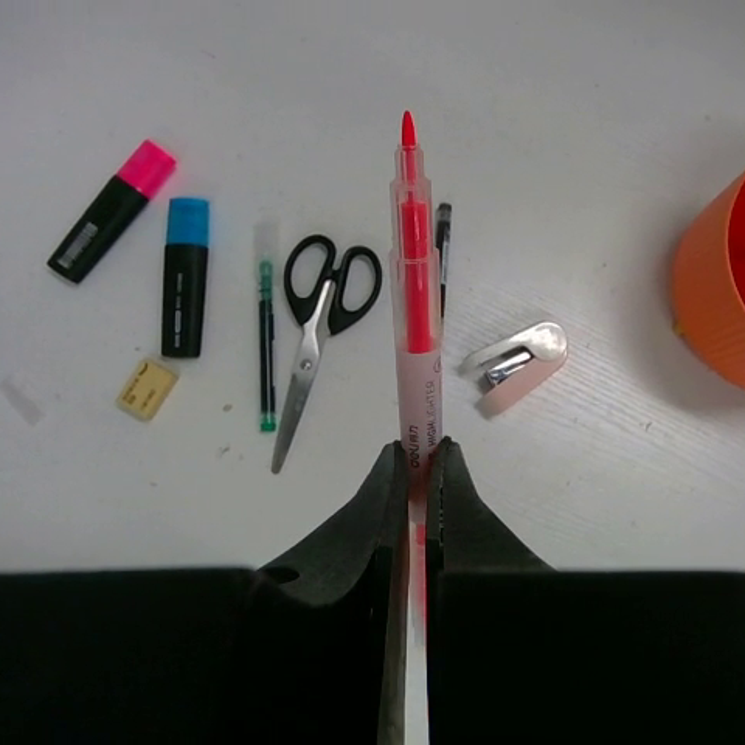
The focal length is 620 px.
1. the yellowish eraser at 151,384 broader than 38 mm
No.
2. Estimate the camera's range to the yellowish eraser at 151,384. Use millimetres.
380 mm.
